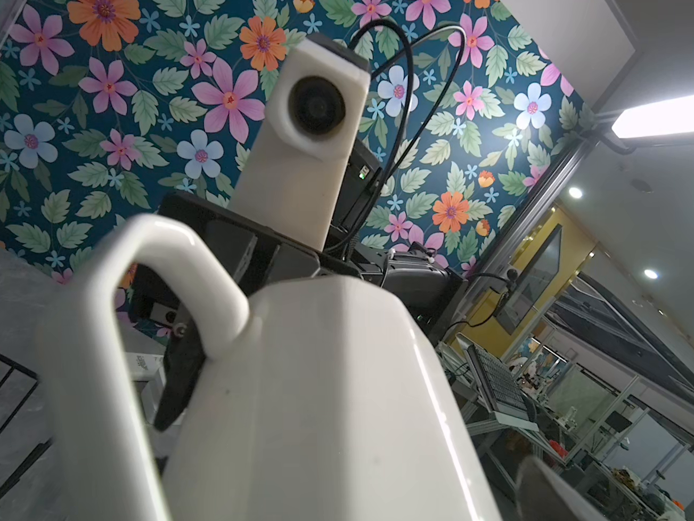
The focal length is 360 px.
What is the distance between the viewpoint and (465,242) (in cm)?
83.9

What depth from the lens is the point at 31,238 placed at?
0.709m

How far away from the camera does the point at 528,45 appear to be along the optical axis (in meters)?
0.764

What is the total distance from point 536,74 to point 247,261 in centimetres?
85.6

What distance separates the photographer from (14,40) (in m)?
0.641

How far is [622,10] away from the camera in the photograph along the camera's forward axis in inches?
34.75

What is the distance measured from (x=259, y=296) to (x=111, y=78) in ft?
2.521

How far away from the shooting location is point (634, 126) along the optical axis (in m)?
0.683

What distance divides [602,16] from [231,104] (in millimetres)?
894

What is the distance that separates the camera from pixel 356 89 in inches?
5.41

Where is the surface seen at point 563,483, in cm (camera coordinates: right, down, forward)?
(5.1, 5.0, 8.3)

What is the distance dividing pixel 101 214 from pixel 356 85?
30.13 inches

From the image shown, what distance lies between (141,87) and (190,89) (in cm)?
8.7

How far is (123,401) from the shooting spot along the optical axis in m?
0.056

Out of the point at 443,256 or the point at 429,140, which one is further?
the point at 443,256

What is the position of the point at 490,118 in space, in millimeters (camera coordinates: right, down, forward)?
(310, -286, 786)

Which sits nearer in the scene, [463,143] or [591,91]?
[463,143]

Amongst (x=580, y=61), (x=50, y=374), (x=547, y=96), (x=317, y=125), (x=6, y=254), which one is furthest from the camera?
(x=580, y=61)

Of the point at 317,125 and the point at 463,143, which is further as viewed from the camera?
the point at 463,143

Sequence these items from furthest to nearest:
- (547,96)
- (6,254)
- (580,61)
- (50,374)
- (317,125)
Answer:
1. (580,61)
2. (547,96)
3. (6,254)
4. (317,125)
5. (50,374)

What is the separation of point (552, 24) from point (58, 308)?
3.584ft

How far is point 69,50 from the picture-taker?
2.155ft

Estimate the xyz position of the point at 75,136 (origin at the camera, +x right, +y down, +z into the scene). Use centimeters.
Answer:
(-51.3, -21.9, 68.5)
